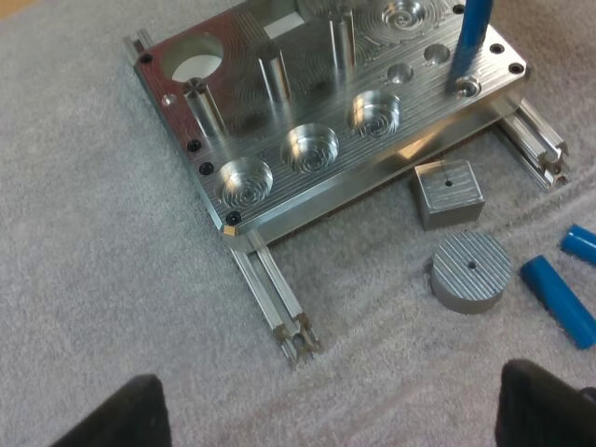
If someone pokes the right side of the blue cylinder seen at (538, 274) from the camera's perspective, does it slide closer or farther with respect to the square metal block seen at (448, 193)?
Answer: closer
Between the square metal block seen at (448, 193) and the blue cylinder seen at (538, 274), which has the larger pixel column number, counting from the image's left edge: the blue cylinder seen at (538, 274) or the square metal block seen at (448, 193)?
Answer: the blue cylinder
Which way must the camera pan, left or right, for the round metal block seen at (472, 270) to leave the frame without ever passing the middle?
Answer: left
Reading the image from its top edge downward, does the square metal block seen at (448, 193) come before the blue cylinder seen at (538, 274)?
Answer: yes
